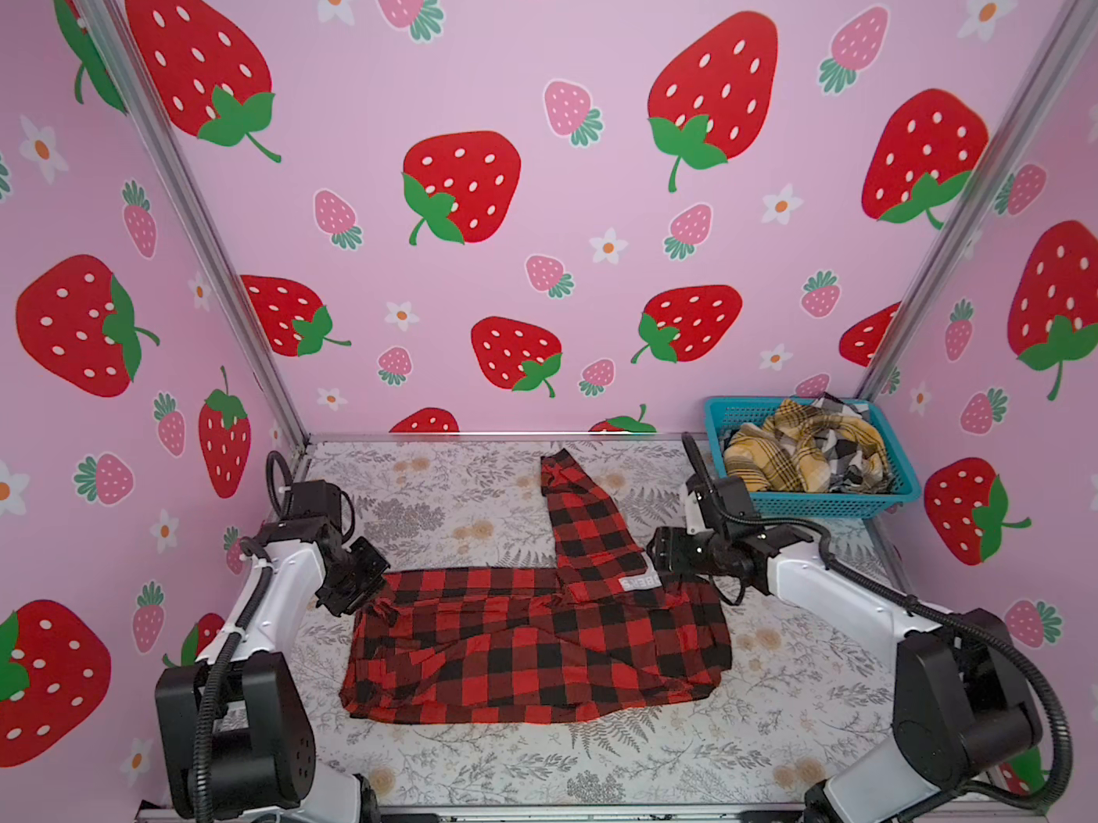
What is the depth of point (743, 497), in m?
0.721
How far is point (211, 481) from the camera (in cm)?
95.3
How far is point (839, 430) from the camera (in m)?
1.096
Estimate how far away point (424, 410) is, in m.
1.244
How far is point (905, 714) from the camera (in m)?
0.485
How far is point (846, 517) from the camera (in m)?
1.083
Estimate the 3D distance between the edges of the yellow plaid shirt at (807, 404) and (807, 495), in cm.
21.4
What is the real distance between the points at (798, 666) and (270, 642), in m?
0.789
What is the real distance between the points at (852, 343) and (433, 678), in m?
0.978
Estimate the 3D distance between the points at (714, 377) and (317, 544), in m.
0.846
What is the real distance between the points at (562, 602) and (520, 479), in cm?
30.0
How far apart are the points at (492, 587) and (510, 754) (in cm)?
27.1
